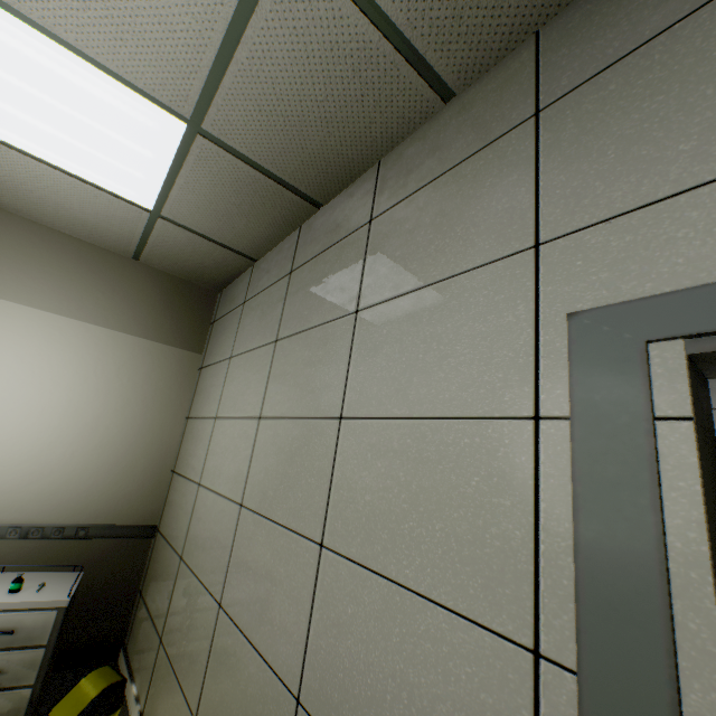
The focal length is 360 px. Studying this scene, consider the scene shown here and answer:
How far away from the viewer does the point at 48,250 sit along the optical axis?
117 inches

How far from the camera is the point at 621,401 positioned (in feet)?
2.42

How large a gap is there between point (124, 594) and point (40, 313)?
2.41 m

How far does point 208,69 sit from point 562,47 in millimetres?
1371

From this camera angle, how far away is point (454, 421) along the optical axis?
1.06m

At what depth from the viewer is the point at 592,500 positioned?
728 millimetres

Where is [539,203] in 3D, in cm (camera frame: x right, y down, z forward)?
(53, -45, 104)

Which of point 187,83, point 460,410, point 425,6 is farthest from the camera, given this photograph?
point 187,83

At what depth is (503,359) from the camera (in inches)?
39.0

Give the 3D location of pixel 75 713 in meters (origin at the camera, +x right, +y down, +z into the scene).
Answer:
(-1.37, 1.72, 1.74)

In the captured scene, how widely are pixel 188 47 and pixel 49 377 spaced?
105 inches

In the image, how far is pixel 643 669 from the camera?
605mm

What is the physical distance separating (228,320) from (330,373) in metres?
1.93

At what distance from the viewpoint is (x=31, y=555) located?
105 inches

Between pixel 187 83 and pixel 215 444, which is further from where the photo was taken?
pixel 215 444

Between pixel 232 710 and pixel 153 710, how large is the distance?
1097 mm

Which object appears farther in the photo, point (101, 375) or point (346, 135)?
point (101, 375)

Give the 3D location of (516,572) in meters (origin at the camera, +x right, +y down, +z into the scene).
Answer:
(0.36, 0.49, 0.82)

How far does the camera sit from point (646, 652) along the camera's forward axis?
0.61 m

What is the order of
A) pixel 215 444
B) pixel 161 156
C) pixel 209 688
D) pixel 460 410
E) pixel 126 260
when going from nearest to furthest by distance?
pixel 460 410 < pixel 209 688 < pixel 161 156 < pixel 215 444 < pixel 126 260

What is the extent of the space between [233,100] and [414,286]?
1.25m

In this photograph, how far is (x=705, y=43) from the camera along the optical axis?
0.82m

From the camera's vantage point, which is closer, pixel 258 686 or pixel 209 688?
pixel 258 686
